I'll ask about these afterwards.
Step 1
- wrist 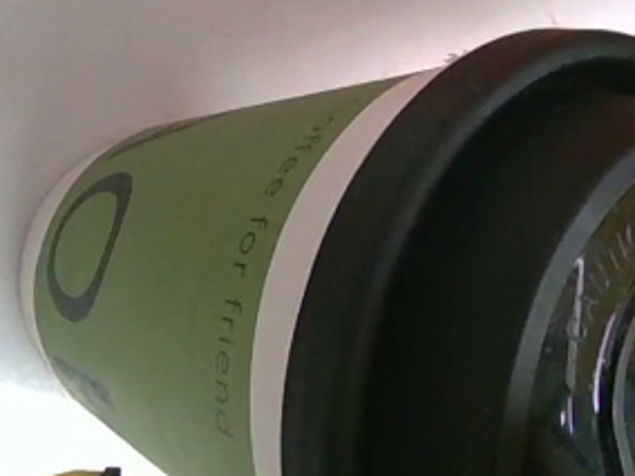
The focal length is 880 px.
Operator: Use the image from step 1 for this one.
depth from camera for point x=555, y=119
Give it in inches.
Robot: 3.7
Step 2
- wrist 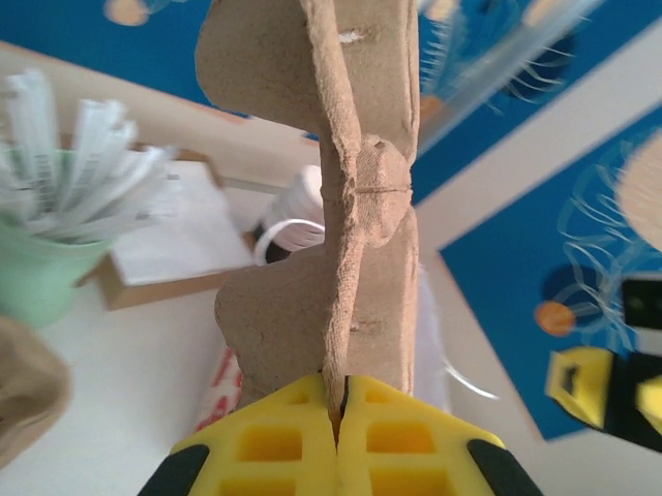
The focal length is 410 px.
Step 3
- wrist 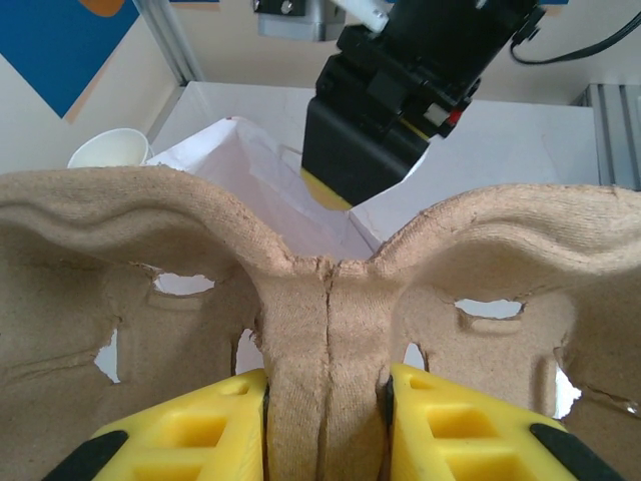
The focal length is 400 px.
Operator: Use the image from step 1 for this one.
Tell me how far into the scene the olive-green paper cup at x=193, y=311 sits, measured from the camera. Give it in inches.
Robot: 4.4
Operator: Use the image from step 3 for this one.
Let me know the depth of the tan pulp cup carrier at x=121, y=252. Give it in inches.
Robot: 3.6
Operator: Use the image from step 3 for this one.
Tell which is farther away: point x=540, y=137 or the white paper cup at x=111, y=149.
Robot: point x=540, y=137
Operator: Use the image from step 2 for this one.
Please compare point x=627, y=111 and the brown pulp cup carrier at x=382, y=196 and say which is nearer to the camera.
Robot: brown pulp cup carrier at x=382, y=196
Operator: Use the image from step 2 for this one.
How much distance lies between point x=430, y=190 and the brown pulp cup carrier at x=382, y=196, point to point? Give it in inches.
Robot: 33.2
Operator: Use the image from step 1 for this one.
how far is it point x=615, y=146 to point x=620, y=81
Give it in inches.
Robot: 0.8
